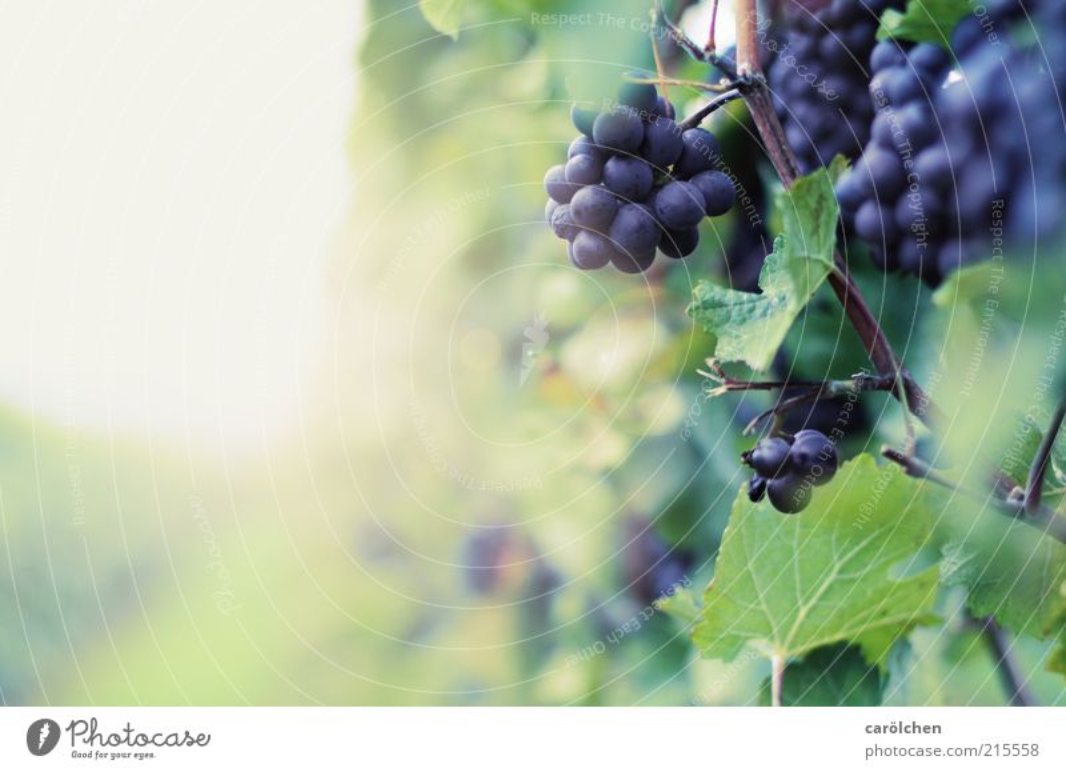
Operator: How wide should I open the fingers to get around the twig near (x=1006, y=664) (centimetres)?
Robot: 0.8 cm
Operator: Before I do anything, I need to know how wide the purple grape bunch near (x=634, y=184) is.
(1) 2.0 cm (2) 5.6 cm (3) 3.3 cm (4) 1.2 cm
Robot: 2
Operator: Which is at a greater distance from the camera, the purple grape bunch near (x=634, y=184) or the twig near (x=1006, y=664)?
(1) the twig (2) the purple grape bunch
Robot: 1
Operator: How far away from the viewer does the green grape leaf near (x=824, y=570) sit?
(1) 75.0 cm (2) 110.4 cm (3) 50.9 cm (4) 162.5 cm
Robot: 3
